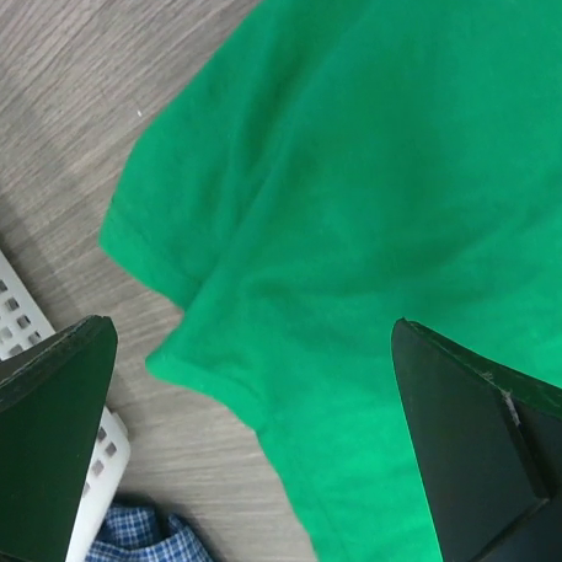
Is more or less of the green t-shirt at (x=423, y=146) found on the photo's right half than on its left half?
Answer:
more
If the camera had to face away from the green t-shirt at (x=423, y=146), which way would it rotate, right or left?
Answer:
left
